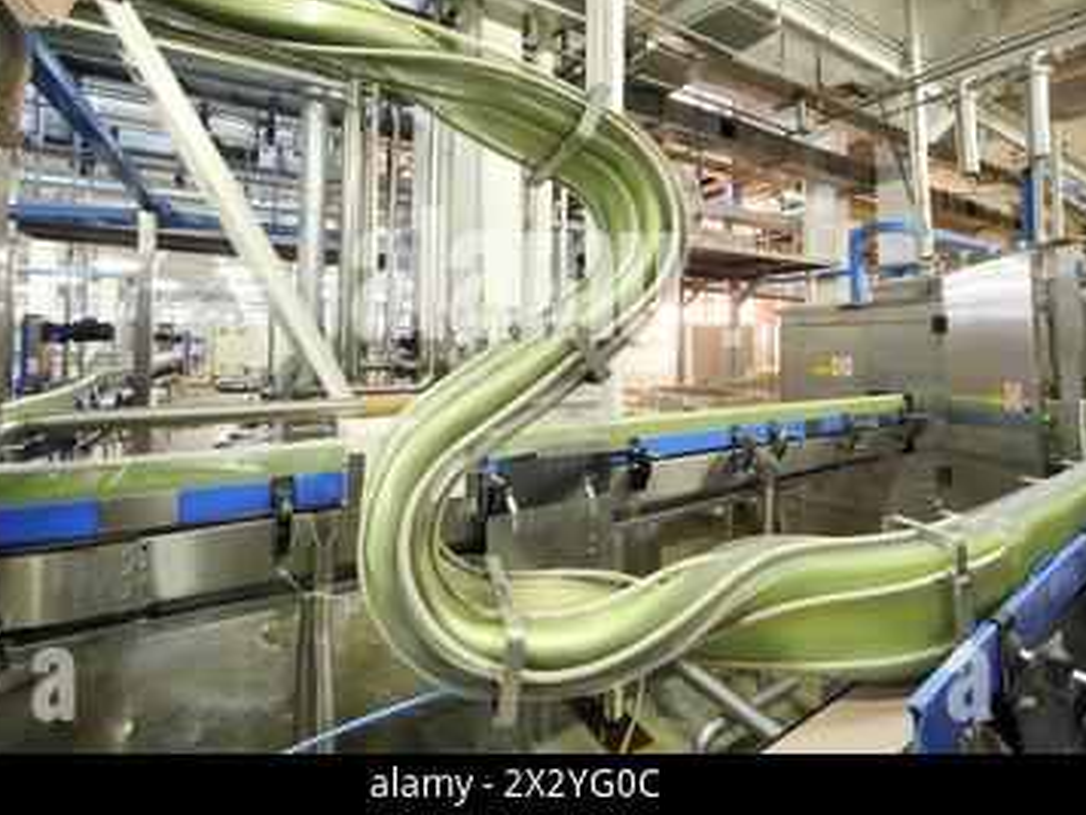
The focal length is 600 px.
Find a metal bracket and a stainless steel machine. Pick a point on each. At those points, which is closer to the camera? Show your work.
Metal bracket: at (510, 645), depth ~ 105.6 cm
Stainless steel machine: at (983, 364), depth ~ 319.0 cm
Depths: 105.6 < 319.0
Answer: metal bracket
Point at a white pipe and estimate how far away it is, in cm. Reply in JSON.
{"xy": [221, 190], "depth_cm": 211.2}
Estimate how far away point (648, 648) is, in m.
1.107
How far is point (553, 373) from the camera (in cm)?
109.8
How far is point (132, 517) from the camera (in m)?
1.510
